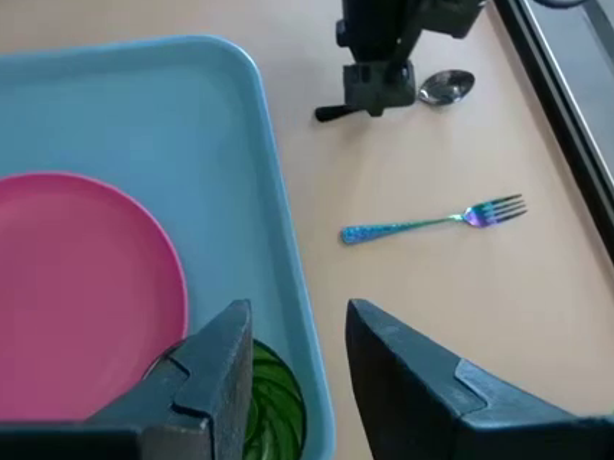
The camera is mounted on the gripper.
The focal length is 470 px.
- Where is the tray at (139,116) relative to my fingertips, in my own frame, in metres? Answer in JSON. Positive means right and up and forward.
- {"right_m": -0.137, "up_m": 0.014, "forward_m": 0.390}
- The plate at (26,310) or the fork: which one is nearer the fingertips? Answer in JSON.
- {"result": "plate"}
